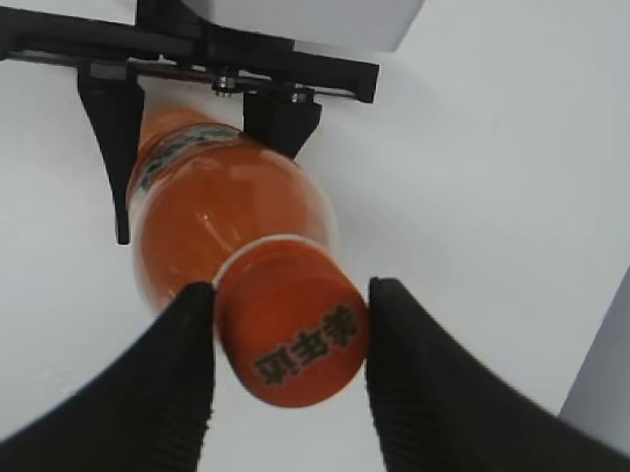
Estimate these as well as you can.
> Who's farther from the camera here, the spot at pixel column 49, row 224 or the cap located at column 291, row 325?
spot at pixel column 49, row 224
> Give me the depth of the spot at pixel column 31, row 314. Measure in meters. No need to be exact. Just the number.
0.32
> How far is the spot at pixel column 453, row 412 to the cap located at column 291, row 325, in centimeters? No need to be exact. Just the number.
4
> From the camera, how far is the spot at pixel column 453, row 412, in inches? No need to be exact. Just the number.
3
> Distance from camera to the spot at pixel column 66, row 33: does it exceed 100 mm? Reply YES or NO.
YES
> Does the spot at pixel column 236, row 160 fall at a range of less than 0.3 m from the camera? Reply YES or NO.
YES
